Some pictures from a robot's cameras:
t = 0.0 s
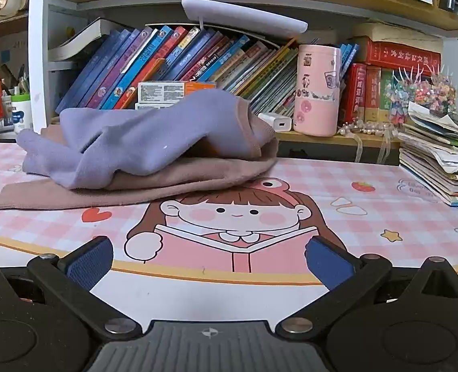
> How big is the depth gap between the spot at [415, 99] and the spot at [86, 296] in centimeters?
45.6 cm
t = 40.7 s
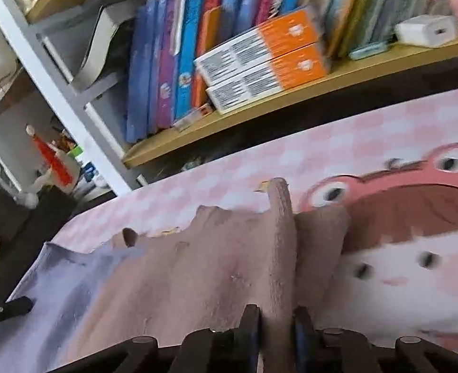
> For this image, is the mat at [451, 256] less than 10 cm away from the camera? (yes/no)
no
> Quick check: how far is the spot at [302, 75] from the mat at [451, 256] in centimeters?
27.7 cm
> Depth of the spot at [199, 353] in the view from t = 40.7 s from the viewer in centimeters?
7.8 cm
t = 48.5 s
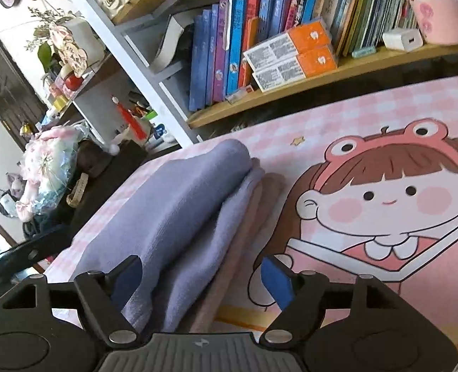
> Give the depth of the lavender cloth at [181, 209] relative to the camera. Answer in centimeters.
18.0 cm
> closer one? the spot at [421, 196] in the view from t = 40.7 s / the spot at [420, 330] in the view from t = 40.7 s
the spot at [420, 330] in the view from t = 40.7 s
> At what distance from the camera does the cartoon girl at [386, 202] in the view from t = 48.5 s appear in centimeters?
17.7 cm
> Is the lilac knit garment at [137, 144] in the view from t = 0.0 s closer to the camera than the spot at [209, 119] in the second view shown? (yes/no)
yes
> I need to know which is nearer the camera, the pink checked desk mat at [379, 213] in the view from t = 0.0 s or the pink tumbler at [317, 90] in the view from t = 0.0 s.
the pink checked desk mat
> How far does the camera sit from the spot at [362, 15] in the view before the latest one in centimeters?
35.3 cm
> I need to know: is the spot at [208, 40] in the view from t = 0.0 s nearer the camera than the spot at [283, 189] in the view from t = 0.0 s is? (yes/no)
no
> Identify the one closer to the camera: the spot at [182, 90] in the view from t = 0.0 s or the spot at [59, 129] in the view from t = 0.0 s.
the spot at [59, 129] in the view from t = 0.0 s
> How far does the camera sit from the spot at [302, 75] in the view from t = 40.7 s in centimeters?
37.5 cm
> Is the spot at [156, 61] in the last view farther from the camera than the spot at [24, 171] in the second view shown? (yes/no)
no
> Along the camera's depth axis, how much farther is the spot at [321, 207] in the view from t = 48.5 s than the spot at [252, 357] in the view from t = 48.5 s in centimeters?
16.5 cm
